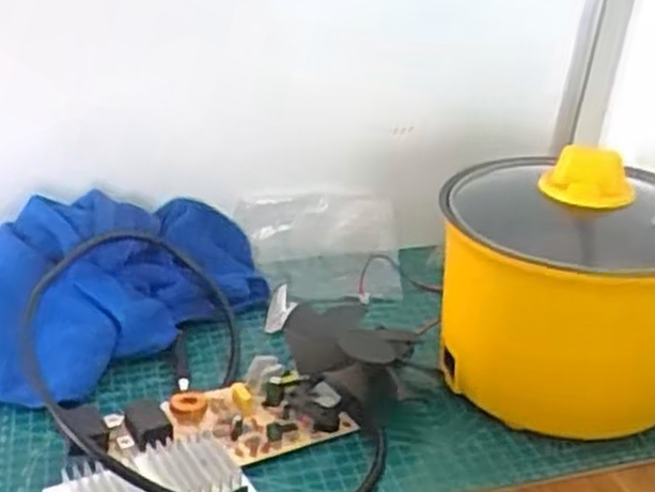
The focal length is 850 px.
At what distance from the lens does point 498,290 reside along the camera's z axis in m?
0.496

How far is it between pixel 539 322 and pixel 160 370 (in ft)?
0.854

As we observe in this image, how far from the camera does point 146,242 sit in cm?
61.4

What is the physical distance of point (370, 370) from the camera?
0.542 m

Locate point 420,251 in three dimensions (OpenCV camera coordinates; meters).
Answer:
(0.081, 0.005, 0.737)

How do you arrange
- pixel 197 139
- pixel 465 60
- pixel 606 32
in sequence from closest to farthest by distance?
pixel 465 60 → pixel 606 32 → pixel 197 139

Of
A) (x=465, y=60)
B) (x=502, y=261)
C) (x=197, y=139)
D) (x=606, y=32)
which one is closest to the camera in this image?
(x=502, y=261)

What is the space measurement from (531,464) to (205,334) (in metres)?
0.246

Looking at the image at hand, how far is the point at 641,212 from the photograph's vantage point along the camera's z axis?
0.505m

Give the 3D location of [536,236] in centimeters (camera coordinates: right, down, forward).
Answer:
(13.4, -0.6, 54.1)

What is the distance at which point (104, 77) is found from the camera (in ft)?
3.295

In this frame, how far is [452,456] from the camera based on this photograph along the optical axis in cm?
50.9

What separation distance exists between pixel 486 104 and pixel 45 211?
35.3cm

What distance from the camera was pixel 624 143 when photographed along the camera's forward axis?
79.7cm

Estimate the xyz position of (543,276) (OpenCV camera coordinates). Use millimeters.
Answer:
(120, 17, 471)

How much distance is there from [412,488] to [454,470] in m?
0.030

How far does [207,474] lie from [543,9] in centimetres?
35.8

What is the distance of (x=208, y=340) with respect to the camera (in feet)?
2.013

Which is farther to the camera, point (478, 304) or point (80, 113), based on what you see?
point (80, 113)

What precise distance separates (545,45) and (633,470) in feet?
0.961

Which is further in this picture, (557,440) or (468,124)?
(468,124)

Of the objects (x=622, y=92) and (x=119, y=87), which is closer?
(x=622, y=92)

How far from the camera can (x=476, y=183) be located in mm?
578
